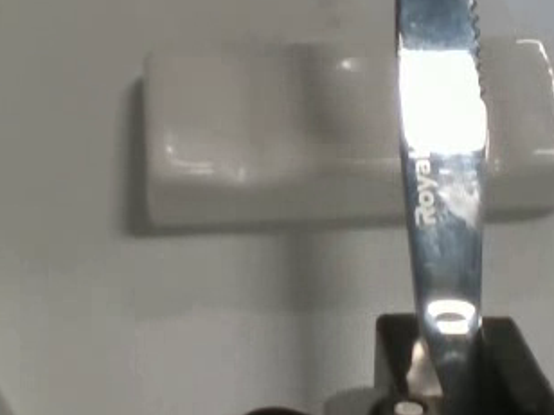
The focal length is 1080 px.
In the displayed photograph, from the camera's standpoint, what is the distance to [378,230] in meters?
0.266

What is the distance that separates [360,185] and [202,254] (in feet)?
0.135

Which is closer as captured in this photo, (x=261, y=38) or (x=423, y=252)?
(x=423, y=252)

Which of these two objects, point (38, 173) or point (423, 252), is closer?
point (423, 252)

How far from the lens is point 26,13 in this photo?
28.0 cm

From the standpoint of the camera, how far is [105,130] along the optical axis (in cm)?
26.9

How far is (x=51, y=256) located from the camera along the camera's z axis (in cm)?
25.4

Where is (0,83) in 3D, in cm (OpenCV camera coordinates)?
(-6.9, -3.1, 27.1)

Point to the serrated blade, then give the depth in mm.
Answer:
(434, 76), 191 mm

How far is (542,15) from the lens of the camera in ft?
0.977

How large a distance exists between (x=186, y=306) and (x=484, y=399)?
4.00 inches

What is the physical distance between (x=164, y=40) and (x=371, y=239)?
75 mm

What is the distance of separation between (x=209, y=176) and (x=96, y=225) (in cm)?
3.3

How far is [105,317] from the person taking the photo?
250 millimetres

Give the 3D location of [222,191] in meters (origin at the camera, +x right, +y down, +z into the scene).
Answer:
(-0.013, -0.004, 0.247)

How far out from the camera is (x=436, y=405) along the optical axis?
142mm

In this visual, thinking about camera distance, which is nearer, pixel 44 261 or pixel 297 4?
pixel 44 261

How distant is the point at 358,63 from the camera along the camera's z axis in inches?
10.27
